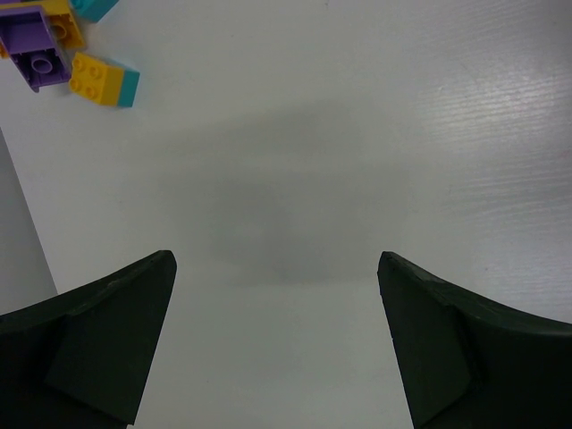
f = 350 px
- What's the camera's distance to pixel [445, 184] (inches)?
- Looks like 10 inches.
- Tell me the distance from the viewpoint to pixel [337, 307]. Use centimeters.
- It's about 30 centimeters away.
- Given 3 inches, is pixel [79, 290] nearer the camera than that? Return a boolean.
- false
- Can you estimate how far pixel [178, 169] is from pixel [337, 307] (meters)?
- Straight line: 0.19 meters.
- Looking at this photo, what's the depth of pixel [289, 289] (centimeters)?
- It's 31 centimeters away.
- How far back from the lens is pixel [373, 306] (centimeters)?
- Pixel [373, 306] sits about 29 centimeters away.
